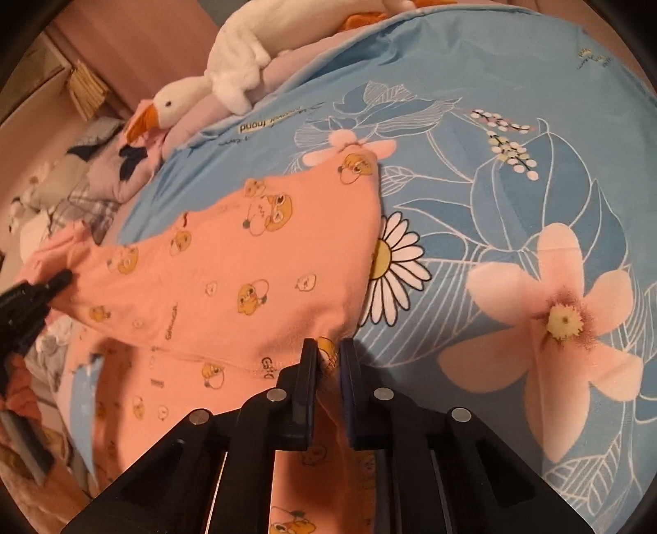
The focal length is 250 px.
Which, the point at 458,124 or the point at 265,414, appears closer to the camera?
the point at 265,414

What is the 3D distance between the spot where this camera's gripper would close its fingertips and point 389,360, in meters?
0.034

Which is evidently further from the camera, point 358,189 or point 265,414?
point 358,189

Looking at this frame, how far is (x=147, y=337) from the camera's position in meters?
0.176

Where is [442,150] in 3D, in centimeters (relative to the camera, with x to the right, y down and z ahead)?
(8.2, -9.4, 15.0)

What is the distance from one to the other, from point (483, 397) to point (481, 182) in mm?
119

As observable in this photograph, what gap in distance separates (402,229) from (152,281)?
0.215 meters

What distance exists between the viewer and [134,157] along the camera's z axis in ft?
1.848

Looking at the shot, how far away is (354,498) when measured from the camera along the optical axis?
78 millimetres

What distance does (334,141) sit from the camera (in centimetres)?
21.4

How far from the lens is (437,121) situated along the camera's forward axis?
16.7 cm

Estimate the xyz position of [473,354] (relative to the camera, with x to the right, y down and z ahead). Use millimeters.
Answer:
(61, 30, 91)

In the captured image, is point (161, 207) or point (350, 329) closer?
point (350, 329)

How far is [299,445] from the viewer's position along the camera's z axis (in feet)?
0.213

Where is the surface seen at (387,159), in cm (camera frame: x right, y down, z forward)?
(4.5, -9.1, 17.0)

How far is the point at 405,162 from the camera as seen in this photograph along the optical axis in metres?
0.160

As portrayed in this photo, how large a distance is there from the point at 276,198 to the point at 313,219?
4.8 cm

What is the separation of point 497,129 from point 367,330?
0.591ft

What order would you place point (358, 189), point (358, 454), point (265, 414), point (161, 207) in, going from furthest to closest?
point (161, 207) > point (358, 189) > point (358, 454) > point (265, 414)

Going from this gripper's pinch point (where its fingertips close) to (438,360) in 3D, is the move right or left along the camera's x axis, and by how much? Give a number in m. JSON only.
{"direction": "right", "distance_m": 0.046}

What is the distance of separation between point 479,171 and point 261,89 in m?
0.441

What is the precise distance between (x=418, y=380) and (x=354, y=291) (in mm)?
53

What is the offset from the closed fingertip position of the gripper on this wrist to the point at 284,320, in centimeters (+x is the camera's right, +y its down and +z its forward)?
(-2.4, -1.6, 0.2)

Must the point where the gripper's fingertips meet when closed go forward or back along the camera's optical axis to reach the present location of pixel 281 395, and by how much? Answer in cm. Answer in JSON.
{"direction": "back", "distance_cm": 5.2}

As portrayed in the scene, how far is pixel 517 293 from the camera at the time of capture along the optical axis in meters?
0.091

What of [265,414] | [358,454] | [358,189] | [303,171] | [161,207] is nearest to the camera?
[265,414]

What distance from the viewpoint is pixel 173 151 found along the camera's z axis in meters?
0.508
